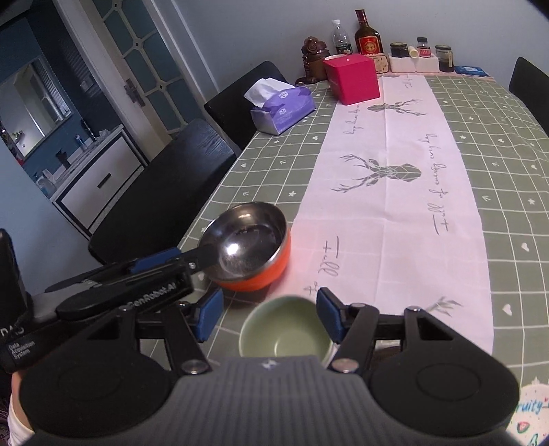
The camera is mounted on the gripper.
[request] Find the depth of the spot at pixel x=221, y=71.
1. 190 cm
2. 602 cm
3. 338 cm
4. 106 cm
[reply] 4
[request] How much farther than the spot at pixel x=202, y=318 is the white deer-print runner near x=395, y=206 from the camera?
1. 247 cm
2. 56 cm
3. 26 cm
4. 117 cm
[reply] 3
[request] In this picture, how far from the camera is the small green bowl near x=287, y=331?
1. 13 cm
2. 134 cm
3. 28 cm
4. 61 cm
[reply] 3
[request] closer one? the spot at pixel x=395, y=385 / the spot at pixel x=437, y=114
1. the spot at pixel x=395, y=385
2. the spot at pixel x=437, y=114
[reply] 1
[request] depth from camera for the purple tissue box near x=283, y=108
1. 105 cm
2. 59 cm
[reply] 2
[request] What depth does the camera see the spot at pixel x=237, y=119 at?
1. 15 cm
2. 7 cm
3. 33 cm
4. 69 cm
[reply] 4
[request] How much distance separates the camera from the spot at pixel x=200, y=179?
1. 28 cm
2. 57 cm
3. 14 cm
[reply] 2
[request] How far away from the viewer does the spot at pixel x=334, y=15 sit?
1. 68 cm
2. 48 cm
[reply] 1
